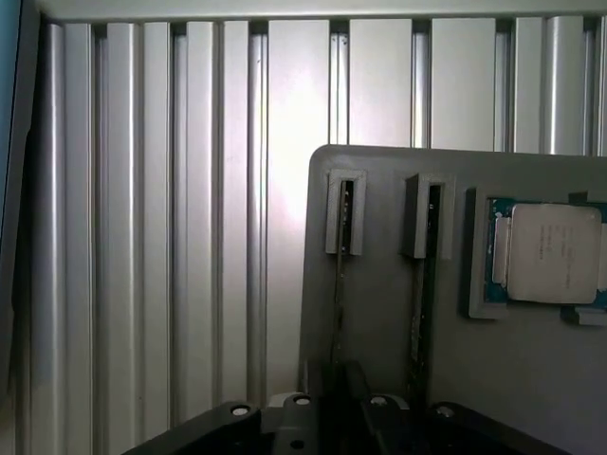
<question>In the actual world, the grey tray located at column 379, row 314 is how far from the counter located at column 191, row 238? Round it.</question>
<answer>roughly 10 centimeters</answer>
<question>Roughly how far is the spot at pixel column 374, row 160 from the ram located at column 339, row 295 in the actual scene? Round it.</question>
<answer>roughly 6 centimeters</answer>
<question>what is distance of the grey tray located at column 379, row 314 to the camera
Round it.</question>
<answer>roughly 17 centimeters</answer>
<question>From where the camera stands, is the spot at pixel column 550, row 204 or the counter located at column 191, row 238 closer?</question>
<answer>the spot at pixel column 550, row 204</answer>
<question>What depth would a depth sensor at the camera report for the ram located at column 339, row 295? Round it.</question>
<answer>roughly 17 centimeters</answer>
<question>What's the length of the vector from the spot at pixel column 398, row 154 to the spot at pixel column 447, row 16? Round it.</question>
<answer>roughly 7 centimeters</answer>
